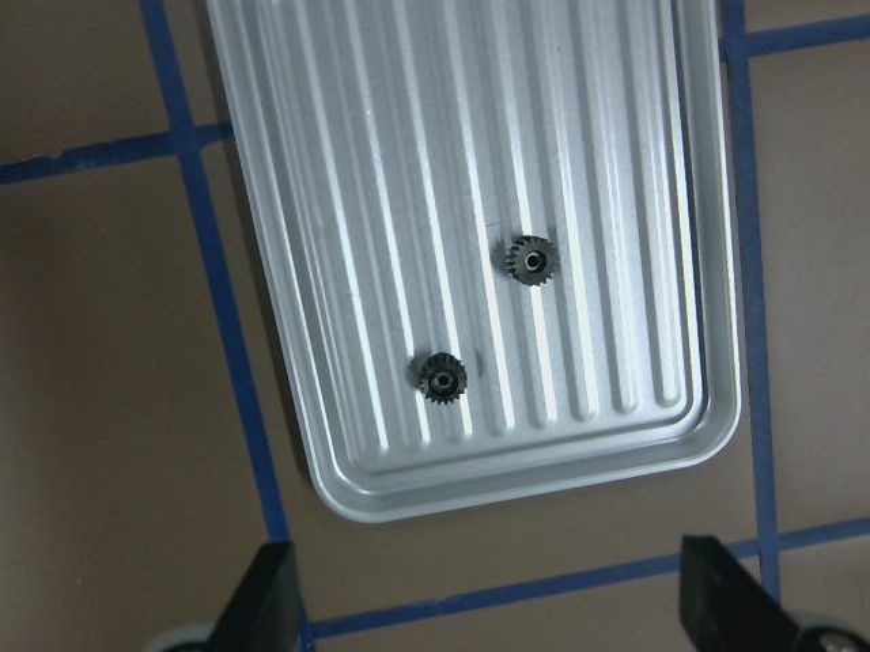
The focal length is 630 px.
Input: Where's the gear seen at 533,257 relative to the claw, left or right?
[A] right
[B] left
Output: A
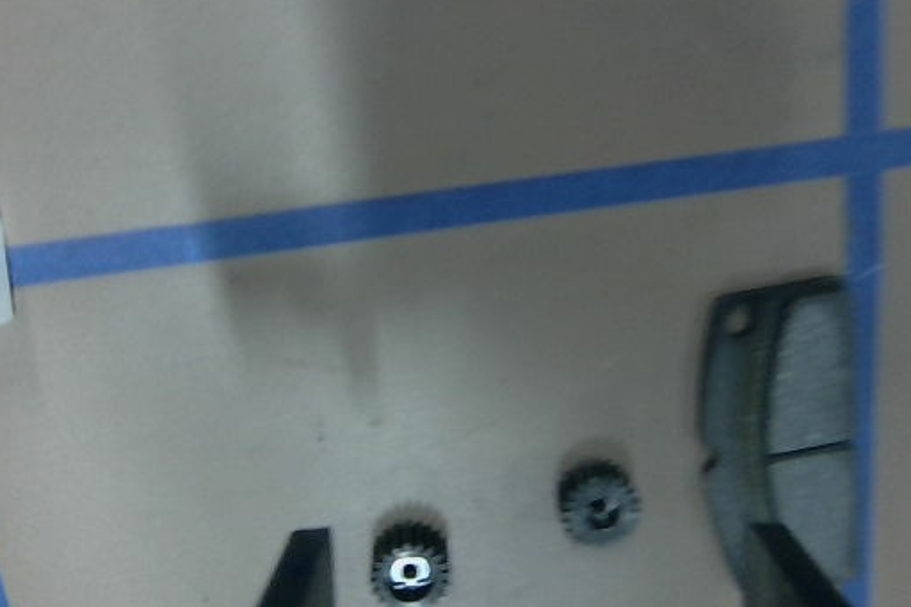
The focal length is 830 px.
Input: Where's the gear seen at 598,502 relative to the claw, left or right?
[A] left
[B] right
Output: B
